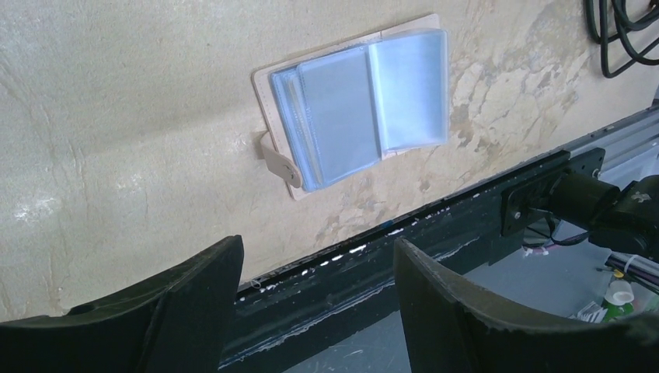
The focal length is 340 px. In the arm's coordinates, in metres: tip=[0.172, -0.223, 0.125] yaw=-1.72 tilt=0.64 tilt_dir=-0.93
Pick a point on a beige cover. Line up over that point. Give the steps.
Beige cover: at (277, 155)
Going straight down, the gripper lands at: (248, 165)
Error right in the image ≈ 0.012 m
Error up in the image ≈ 0.016 m
Image right, in the arm's axes = (cos(yaw), sin(yaw)) = (cos(-1.72), sin(-1.72)) = (-0.149, -0.989)
Image up, in the arm's axes = (-sin(yaw), cos(yaw)) = (0.989, -0.149)
Move = error right × image right + error up × image up = 0.012 × (-0.149, -0.989) + 0.016 × (0.989, -0.149) = (0.014, -0.014) m
Goal = tip + move = (0.172, -0.223) + (0.014, -0.014) = (0.186, -0.237) m
Length of the move = √(0.014² + (-0.014)²) = 0.01980 m
Lined up before moving (within 0.02 m)? 0.01980 < 0.02, so yes
